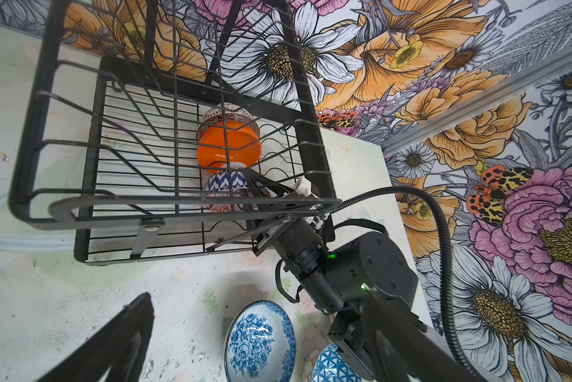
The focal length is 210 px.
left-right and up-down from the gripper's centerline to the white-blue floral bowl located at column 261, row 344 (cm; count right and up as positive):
(0.7, -29.1)
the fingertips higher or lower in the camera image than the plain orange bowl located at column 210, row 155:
lower
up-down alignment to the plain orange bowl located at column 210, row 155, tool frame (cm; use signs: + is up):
-3.7
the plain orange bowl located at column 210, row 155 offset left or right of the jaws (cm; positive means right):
-7.9
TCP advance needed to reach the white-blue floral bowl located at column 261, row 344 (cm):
14.4
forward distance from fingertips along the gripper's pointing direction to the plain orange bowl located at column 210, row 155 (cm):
29.0
